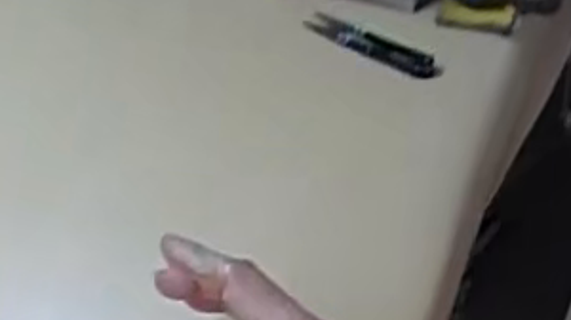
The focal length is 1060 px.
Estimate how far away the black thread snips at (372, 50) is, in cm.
65.2
